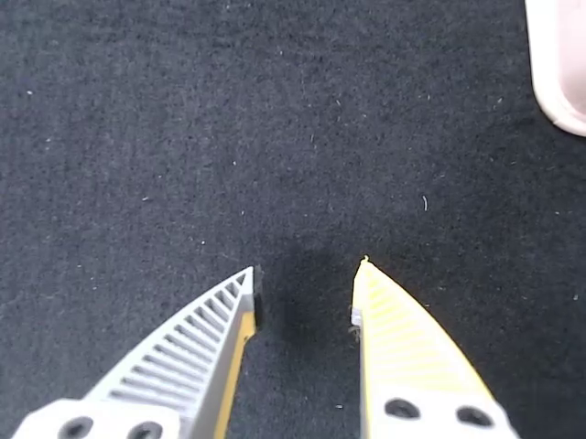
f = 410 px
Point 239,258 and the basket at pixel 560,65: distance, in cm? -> The distance is about 13 centimeters.
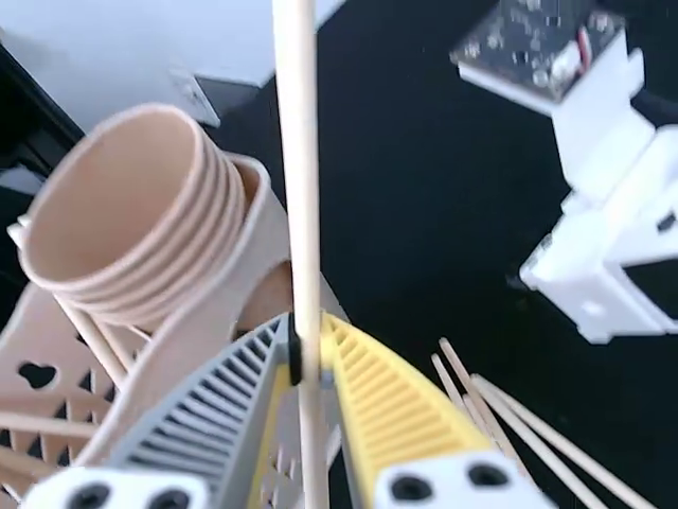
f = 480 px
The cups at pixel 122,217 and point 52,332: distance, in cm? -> The distance is about 6 centimeters.
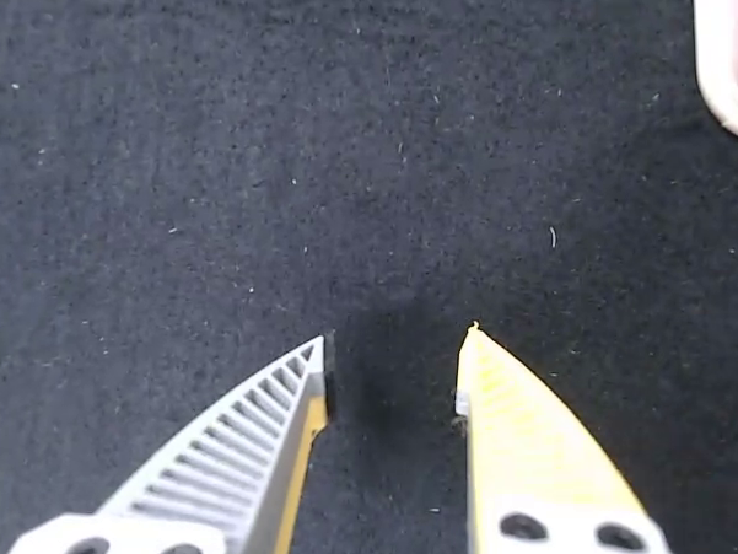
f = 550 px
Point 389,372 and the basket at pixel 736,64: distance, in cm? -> The distance is about 12 centimeters.
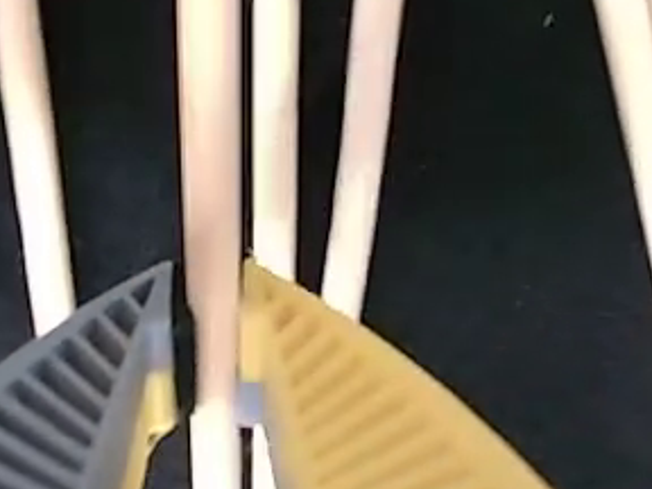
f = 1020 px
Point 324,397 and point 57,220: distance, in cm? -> The distance is about 6 centimeters.
